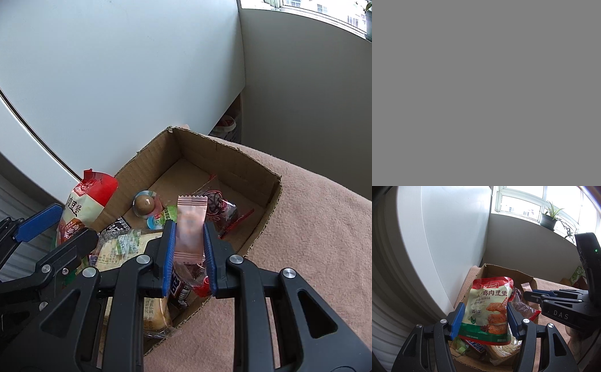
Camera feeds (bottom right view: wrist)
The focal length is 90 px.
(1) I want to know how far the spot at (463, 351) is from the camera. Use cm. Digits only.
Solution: 13.4
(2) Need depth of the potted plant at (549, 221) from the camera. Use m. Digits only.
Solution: 0.435
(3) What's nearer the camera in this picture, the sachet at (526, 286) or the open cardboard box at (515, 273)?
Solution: sachet
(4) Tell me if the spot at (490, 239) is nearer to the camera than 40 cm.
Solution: No
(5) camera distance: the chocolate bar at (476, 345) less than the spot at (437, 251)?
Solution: No
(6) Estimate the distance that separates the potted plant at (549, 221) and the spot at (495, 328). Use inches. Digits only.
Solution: 31.7
